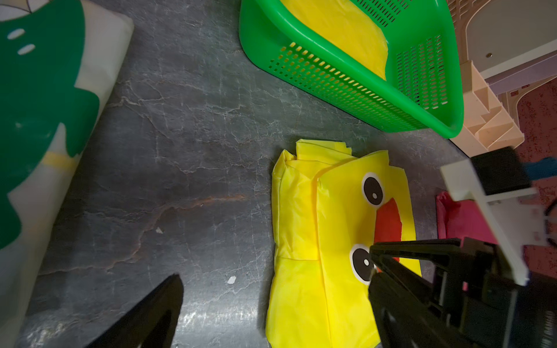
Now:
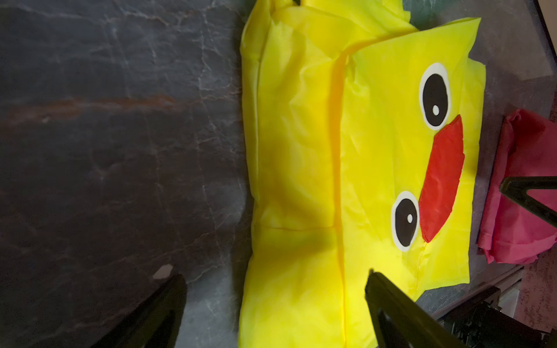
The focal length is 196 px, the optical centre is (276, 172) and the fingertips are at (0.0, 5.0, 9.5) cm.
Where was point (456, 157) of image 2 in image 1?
[395, 224]
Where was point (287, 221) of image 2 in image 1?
[293, 254]
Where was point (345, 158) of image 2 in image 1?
[319, 222]
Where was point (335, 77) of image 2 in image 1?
[313, 186]
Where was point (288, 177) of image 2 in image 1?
[293, 231]
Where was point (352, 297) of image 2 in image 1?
[332, 309]
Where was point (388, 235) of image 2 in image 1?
[350, 270]
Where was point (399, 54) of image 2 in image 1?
[345, 171]
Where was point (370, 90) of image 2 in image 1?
[329, 191]
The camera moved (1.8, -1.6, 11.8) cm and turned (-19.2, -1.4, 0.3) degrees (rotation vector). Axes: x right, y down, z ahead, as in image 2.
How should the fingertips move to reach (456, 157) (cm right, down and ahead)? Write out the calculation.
In image 1: (395, 224)
Lens distortion: small
Without the rotation = (395, 224) rotated by (19.2, 1.4, -0.3) degrees = (398, 157)
Parallax in x = 398 - 456 = -58 px
Pixels from centre = 398 - 276 = 122 px
Depth = (focal length × move right - pixels from centre × move ahead) / parallax = (196 × 1.8 - 122 × 11.8) / (-58) = (352.8 - 1439.6) / (-58) = -1086.8 / (-58) = 18.7 cm
Right of the camera = (x - centre x) × depth / focal length = (456 - 276) × 18.7 / 196 = 17.2 cm
Down from the camera = (y - centre y) × depth / focal length = (157 - 172) × 18.7 / 196 = -1.4 cm
Offset = (right, down, depth) - fingertips = (17.2, -1.4, 18.7) - (0.0, 5.0, 9.5) = (17.2, -6.4, 9.2) cm
Would the fingertips close on that exact spot? no
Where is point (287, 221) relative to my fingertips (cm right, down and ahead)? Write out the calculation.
In image 1: (293, 254)
Lens distortion: small, but non-square pixels can throw off triangulation
Depth ≈ 10.5 cm
Right of the camera = (x - centre x) × depth / focal length = (287 - 276) × 10.5 / 196 = 0.6 cm
Down from the camera = (y - centre y) × depth / focal length = (221 - 172) × 10.5 / 196 = 2.6 cm
Offset = (right, down, depth) - fingertips = (0.6, 2.6, 10.5) - (0.0, 5.0, 9.5) = (0.6, -2.4, 1.0) cm
Would the fingertips close on that exact spot? no
